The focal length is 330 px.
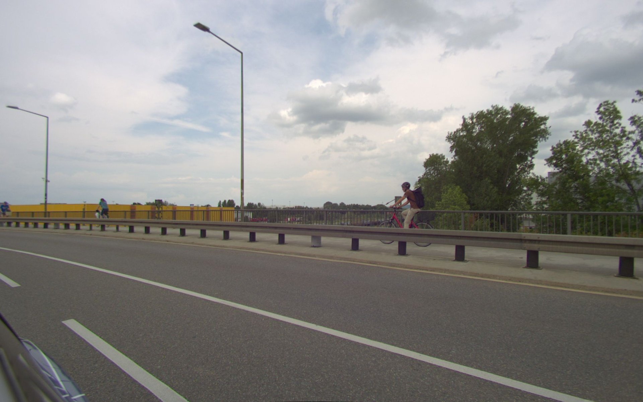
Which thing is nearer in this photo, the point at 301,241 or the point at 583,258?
the point at 583,258

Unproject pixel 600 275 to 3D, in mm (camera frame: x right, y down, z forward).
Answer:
(4696, 1213, 5523)

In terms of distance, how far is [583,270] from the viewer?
5.93 meters

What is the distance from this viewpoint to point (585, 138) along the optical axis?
2828 cm

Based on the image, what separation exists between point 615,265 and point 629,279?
4.43ft

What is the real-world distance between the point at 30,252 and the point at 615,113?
39.6 m

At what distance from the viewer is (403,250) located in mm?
8627

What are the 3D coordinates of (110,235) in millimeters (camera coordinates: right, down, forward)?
(-9396, 1584, 15228)

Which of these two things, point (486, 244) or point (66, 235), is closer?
point (486, 244)

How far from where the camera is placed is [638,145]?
89.5ft

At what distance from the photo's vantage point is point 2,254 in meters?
10.5

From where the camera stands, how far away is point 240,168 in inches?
626

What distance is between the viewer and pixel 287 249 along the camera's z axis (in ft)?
30.9

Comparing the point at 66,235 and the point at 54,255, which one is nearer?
the point at 54,255

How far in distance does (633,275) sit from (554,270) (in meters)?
1.04

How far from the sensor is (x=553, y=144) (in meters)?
34.0

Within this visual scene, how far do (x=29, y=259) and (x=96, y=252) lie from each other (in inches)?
63.7

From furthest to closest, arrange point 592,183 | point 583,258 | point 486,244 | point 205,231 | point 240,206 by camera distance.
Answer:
1. point 592,183
2. point 240,206
3. point 205,231
4. point 583,258
5. point 486,244

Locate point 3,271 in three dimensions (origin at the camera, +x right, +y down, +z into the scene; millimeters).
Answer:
(-7074, 1564, 7547)

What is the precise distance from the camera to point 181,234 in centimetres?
1487

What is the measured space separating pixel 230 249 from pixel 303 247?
239 centimetres

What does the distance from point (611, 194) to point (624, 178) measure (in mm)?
3514

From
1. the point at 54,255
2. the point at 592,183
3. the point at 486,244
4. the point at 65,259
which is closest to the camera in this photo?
the point at 486,244
